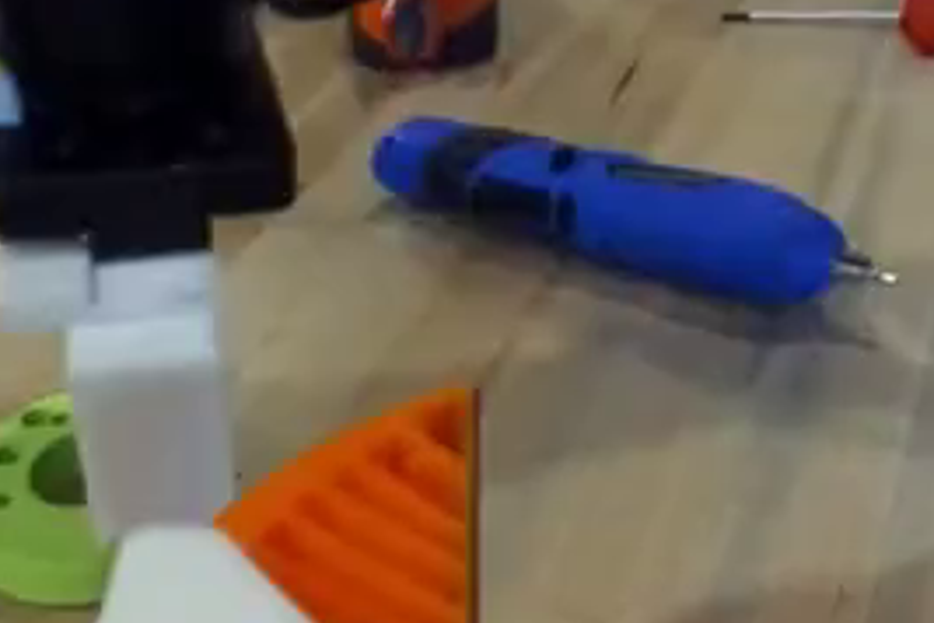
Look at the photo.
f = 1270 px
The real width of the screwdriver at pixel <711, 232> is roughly 4 cm.
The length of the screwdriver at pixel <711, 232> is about 22 cm.
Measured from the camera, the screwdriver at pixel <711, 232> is 48 cm away.
